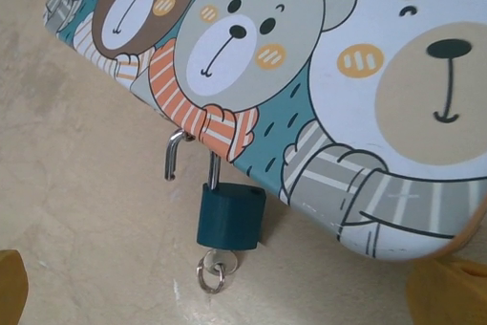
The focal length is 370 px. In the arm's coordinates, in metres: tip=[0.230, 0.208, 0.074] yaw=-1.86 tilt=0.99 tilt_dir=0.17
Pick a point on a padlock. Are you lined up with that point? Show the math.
Padlock: at (231, 216)
Going straight down, the gripper lands at: (309, 279)
Offset right in the image: about -0.020 m
Offset up in the image: about 0.022 m
Image right, in the arm's axes = (cos(yaw), sin(yaw)) = (cos(-1.86), sin(-1.86)) = (-0.285, -0.958)
Image up, in the arm's axes = (-sin(yaw), cos(yaw)) = (0.958, -0.285)
Move = offset right * image right + offset up * image up = -0.020 * (-0.285, -0.958) + 0.022 * (0.958, -0.285) = (0.027, 0.013) m
Target = tip + move = (0.230, 0.208) + (0.027, 0.013) = (0.257, 0.221) m
Distance to move = sqrt(0.027^2 + 0.013^2) = 0.030 m
Lined up (within 0.02 m)? 0.030 >= 0.02, so no
